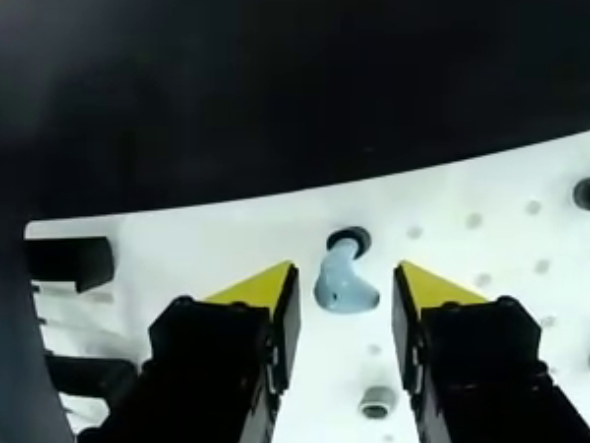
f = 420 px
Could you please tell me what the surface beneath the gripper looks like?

White surface with small round marks

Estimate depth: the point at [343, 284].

113 millimetres

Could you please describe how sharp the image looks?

Somewhat soft and low-resolution

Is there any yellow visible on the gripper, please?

Yes, on both fingers

